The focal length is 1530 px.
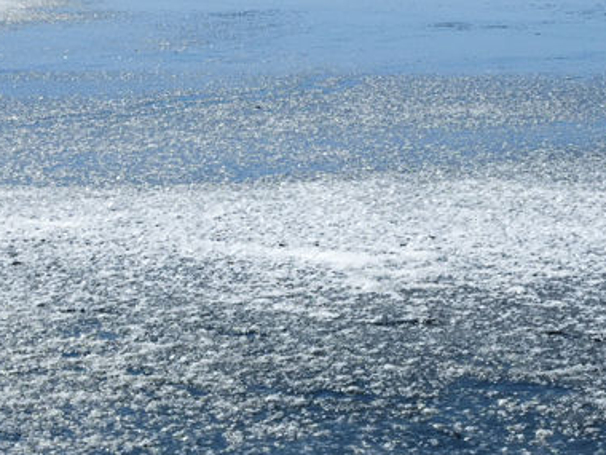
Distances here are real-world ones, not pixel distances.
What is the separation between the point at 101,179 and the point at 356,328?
2786 mm

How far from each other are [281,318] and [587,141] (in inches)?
148

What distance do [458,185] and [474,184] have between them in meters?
0.09

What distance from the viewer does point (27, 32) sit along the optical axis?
45.8 feet

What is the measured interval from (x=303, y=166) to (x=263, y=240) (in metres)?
1.61

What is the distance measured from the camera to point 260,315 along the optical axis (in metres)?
5.31

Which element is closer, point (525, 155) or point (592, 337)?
point (592, 337)

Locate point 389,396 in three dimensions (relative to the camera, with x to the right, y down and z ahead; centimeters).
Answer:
(26, 50, 452)

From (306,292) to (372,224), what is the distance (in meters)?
1.08

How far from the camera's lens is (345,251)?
6.12 meters

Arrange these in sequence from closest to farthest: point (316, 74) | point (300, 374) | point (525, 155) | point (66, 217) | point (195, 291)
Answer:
1. point (300, 374)
2. point (195, 291)
3. point (66, 217)
4. point (525, 155)
5. point (316, 74)

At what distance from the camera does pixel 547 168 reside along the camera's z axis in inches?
307

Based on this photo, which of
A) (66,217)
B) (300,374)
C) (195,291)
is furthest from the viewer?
(66,217)

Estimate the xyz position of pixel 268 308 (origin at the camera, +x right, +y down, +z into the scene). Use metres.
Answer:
(-0.12, 0.28, 5.38)

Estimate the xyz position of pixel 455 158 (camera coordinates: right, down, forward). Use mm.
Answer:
(809, -364, 8084)

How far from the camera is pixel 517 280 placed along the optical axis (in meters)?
5.72

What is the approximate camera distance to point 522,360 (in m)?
4.84

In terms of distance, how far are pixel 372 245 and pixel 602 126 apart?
321cm

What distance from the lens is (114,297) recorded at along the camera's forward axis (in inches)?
219

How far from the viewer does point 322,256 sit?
6.05 m

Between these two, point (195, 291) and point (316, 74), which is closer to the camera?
point (195, 291)

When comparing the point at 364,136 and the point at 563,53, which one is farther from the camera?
the point at 563,53

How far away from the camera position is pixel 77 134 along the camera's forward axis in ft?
29.2
